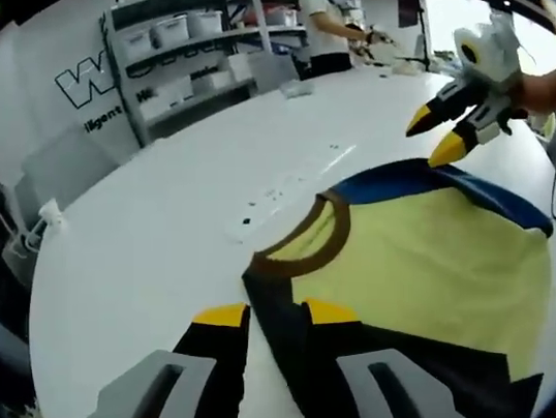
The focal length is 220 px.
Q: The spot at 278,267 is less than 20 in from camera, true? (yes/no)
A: yes
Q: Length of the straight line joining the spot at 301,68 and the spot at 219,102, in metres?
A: Straight line: 1.049 m.
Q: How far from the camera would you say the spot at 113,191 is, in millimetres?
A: Its depth is about 455 mm.
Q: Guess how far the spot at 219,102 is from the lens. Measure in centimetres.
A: The spot at 219,102 sits about 234.7 cm away.
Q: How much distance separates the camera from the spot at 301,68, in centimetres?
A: Roughly 191.5 cm.
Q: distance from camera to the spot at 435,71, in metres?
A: Approximately 1.944 m.
